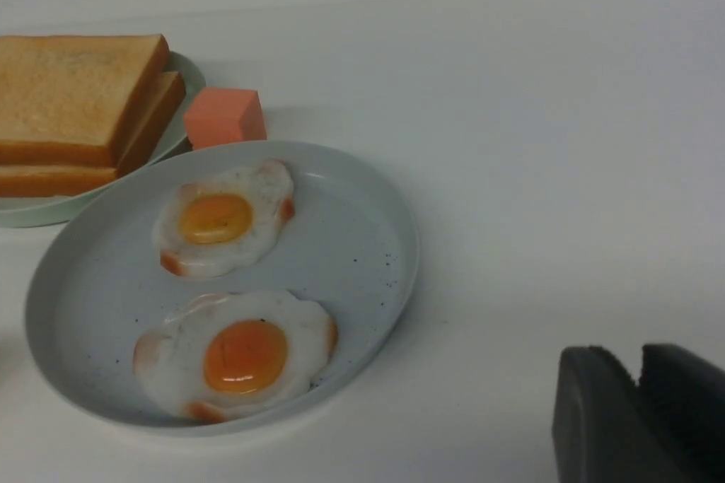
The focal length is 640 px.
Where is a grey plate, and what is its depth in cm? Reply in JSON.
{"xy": [367, 256], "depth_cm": 32.7}
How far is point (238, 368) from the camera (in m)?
0.271
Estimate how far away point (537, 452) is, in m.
0.247
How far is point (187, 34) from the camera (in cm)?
53.6
